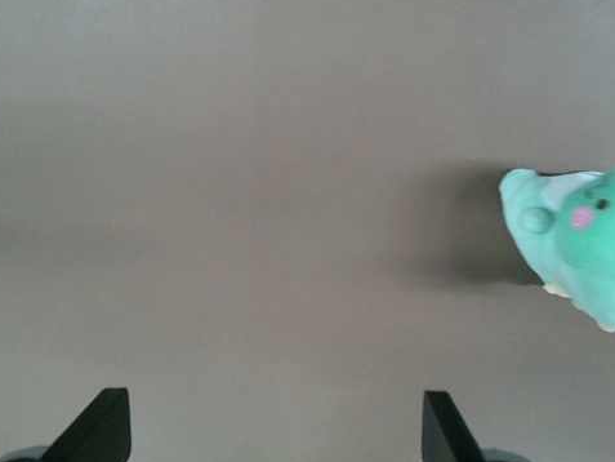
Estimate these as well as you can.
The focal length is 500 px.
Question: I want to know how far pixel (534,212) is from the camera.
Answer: Depth: 423 millimetres.

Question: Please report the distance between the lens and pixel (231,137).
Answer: It's about 499 millimetres away.

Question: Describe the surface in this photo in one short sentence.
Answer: It is a plain, smooth, greyish surface.

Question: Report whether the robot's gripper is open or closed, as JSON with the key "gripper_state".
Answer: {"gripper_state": "open"}

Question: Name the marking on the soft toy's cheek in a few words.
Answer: A round pink spot

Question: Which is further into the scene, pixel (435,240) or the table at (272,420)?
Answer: The table at (272,420).

